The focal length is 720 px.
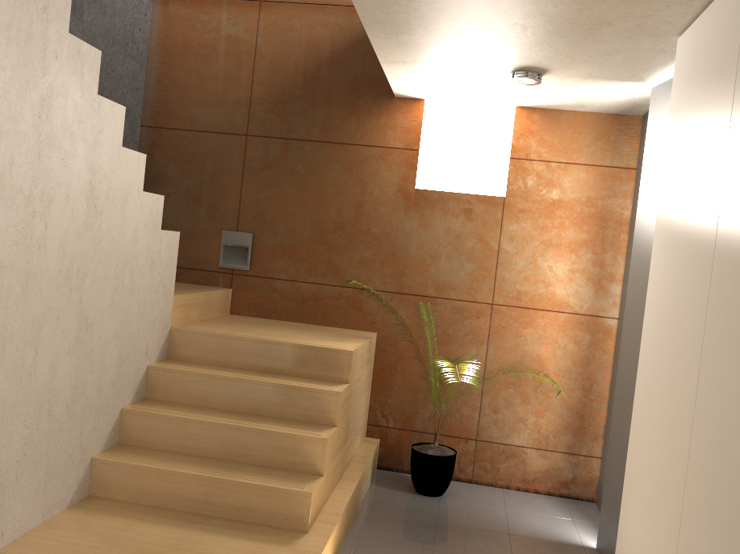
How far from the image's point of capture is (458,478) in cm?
482

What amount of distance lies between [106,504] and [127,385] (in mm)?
594

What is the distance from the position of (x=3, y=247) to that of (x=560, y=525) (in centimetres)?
333

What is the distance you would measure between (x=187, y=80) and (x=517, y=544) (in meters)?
3.69

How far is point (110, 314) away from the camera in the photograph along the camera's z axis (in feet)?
10.9

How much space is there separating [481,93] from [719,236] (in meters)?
2.47

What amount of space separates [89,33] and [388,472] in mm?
3385

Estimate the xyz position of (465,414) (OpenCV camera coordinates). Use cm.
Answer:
(64, 92, 480)

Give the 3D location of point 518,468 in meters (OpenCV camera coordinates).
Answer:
(0.98, 1.27, 4.76)

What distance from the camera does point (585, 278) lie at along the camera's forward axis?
4.67 m

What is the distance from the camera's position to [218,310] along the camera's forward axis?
4.78 meters

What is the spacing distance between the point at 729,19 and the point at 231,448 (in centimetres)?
274

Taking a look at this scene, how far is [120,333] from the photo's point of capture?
3442 mm

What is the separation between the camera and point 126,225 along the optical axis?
3.37m

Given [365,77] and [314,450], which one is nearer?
[314,450]

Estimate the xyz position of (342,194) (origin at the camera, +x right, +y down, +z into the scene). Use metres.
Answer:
(-0.19, -0.56, 4.89)

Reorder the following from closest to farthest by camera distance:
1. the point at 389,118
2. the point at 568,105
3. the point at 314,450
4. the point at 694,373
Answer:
1. the point at 694,373
2. the point at 314,450
3. the point at 568,105
4. the point at 389,118

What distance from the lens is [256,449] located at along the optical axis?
3.45 meters

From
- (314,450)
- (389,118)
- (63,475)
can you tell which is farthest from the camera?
(389,118)

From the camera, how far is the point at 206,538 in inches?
118

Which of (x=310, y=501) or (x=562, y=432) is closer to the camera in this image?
(x=310, y=501)

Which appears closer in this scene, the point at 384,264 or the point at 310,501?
the point at 310,501

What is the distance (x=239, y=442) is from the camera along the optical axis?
11.4 ft
